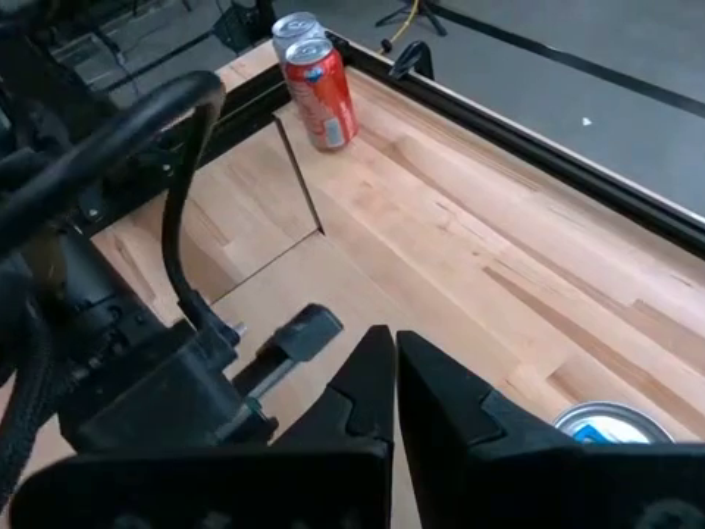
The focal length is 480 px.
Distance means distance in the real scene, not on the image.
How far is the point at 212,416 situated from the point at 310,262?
0.297m

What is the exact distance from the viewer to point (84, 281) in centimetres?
20.6

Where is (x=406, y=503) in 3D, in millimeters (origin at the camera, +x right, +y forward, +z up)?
(35, 313, -158)

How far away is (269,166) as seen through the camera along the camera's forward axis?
2.030ft

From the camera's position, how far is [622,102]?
178.3cm

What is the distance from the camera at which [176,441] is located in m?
0.157

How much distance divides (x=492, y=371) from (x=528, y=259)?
121 mm

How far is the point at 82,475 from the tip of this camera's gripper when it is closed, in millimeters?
81

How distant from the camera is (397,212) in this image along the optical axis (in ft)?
1.720

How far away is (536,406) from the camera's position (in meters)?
0.372

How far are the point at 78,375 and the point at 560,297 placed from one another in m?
0.377

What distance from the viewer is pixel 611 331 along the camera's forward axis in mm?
394

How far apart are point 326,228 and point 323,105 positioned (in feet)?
0.479

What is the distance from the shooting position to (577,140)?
1710 millimetres

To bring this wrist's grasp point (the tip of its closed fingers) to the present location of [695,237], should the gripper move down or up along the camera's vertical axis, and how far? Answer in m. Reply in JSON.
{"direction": "up", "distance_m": 0.043}

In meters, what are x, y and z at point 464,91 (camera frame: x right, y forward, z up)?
(0.477, 2.006, 0.732)

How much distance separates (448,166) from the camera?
549mm

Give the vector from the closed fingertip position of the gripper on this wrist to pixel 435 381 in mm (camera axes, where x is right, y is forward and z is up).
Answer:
(1, -33, 0)

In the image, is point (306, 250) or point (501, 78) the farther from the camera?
point (501, 78)

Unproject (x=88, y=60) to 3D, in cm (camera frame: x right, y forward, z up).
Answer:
(-162.0, 291.4, 125.0)

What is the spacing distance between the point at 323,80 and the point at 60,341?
42.2cm

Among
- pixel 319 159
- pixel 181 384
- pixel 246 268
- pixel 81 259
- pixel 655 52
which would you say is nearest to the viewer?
pixel 181 384

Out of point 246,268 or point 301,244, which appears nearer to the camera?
point 301,244

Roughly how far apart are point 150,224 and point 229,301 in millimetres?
229

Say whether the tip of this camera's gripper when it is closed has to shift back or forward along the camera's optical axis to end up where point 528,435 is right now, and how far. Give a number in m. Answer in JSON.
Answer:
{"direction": "back", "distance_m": 0.049}

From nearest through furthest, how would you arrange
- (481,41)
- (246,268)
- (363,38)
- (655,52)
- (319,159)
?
(246,268), (319,159), (655,52), (481,41), (363,38)

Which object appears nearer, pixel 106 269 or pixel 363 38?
pixel 106 269
